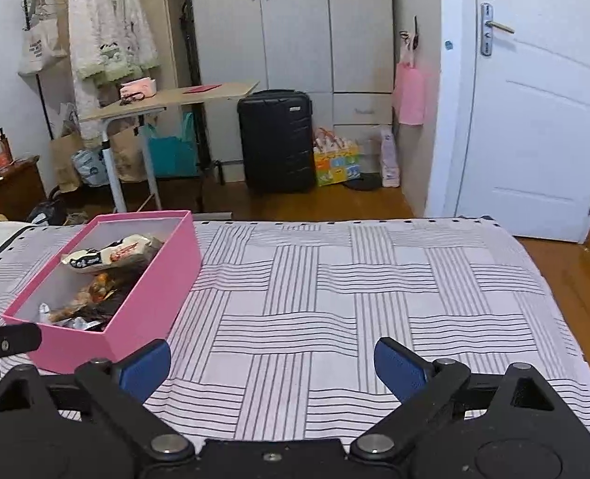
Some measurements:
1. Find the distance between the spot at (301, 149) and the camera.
The camera is 173.8cm from the spot at (301, 149).
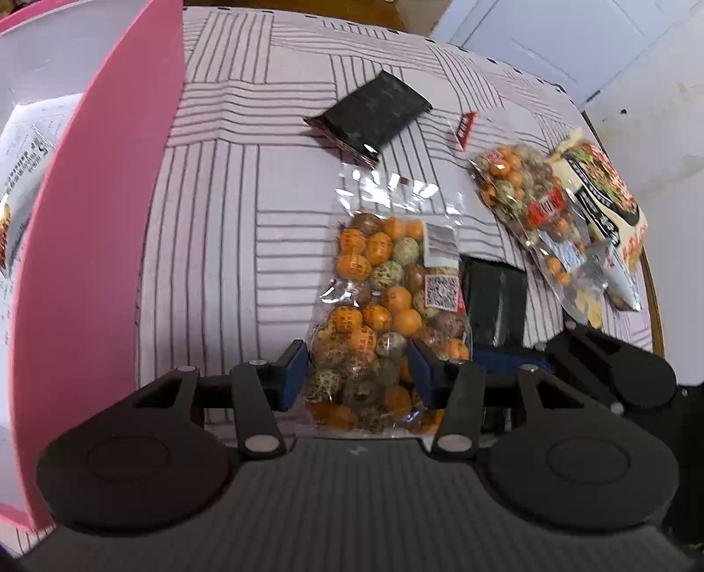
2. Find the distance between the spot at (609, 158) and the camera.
The camera is 122.4cm from the spot at (609, 158).
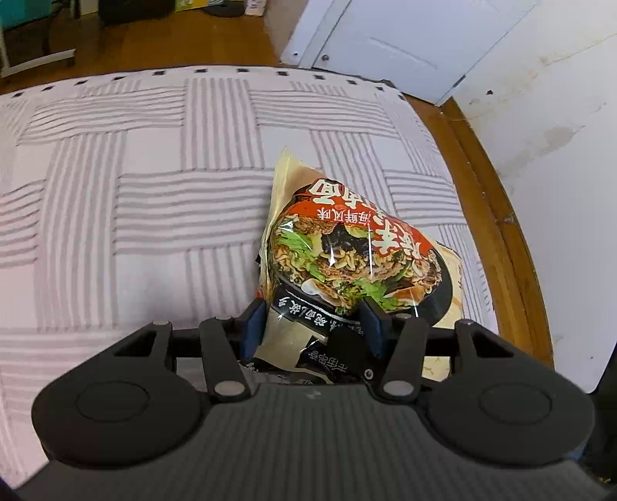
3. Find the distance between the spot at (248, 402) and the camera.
The camera is 5.6cm from the spot at (248, 402).
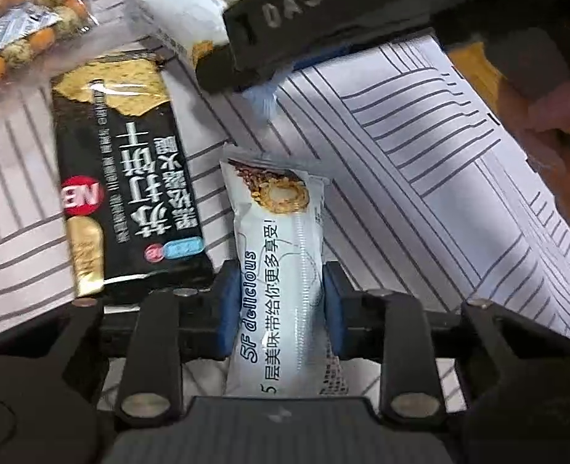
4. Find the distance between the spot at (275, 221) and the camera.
The camera is 15.4cm from the spot at (275, 221).
